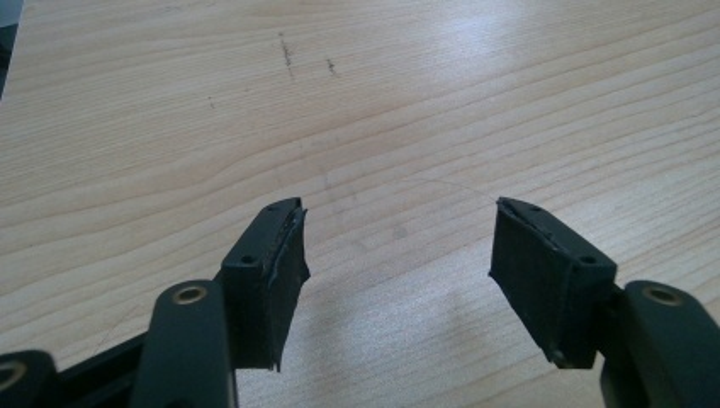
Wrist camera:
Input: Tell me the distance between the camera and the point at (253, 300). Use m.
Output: About 0.070 metres.
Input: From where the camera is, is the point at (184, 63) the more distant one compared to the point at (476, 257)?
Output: Yes.
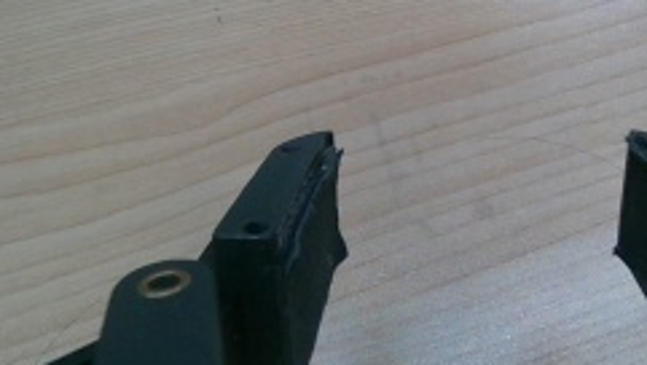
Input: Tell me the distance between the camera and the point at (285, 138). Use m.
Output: About 0.174 metres.
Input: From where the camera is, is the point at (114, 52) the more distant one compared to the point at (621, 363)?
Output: Yes.
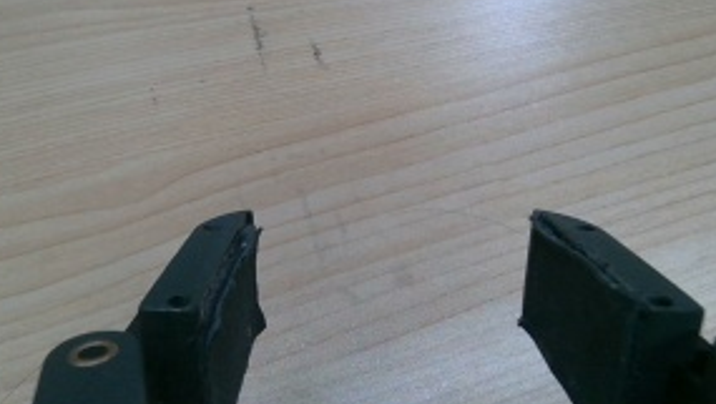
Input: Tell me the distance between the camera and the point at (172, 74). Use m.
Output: About 0.205 metres.
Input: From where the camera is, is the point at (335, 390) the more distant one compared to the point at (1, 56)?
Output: No.
